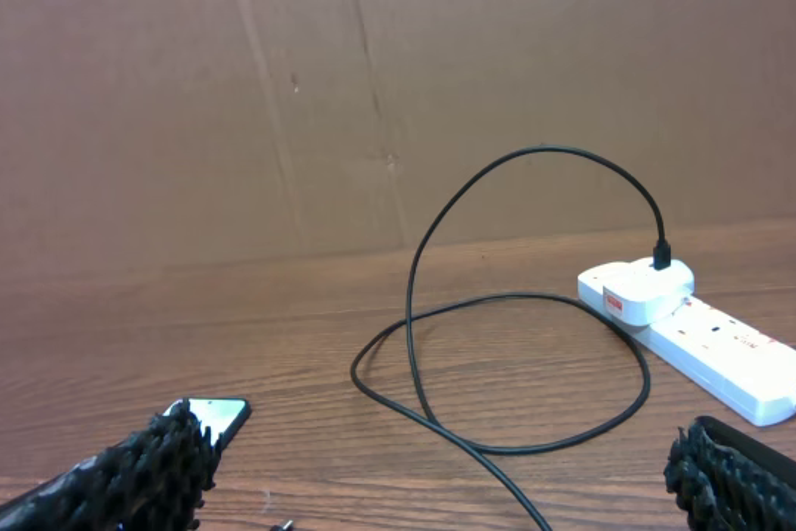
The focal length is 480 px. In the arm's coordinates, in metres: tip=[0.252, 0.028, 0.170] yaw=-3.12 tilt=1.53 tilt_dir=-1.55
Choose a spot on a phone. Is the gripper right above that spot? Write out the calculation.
Phone: at (224, 413)
Spot straight below the gripper: below the image
Error right in the image ≈ -0.212 m
Error up in the image ≈ 0.219 m
Image right, in the arm's axes = (cos(yaw), sin(yaw)) = (cos(-3.12), sin(-3.12)) = (-1.000, -0.022)
Image up, in the arm's axes = (-sin(yaw), cos(yaw)) = (0.022, -1.000)
Move = error right × image right + error up × image up = -0.212 × (-1.000, -0.022) + 0.219 × (0.022, -1.000) = (0.217, -0.214) m
Target = tip + move = (0.252, 0.028) + (0.217, -0.214) = (0.469, -0.186) m
Length of the move = √(0.217² + (-0.214)²) = 0.305 m
Lined up (within 0.02 m)? 0.305 ≥ 0.02, so no
